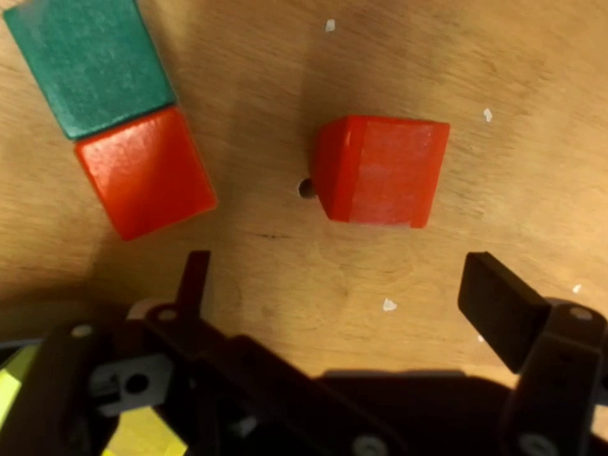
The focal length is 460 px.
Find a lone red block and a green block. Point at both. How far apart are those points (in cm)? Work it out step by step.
Lone red block: at (396, 171), depth ≈ 16.0 cm
Green block: at (94, 66), depth ≈ 14.1 cm
Offset in the image plane ≈ 10.1 cm
Depth offset = 16.0 - 14.1 = 1.9 cm
Straight-line distance = sqrt(offset in the image plane^2 + depth offset^2) = sqrt(10.1^2 + 1.9^2) = 10.3 cm
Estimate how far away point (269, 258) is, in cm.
20.8
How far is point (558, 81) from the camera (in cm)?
20.7
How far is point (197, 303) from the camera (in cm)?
12.3
